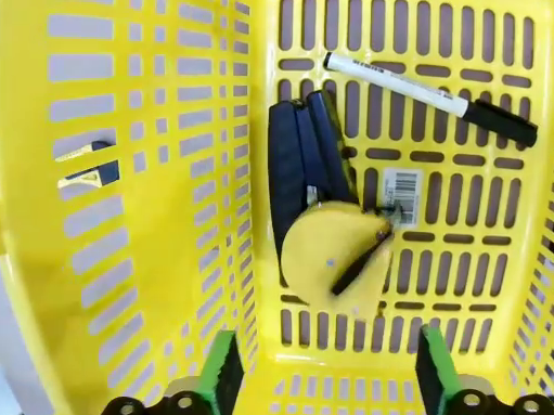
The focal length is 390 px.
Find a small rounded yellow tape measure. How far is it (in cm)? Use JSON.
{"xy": [332, 233], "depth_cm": 20.6}
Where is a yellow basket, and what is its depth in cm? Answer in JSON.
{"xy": [162, 56], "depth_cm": 13.5}
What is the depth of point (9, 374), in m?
0.380
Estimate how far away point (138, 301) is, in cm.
13.8
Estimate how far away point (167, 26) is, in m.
0.134
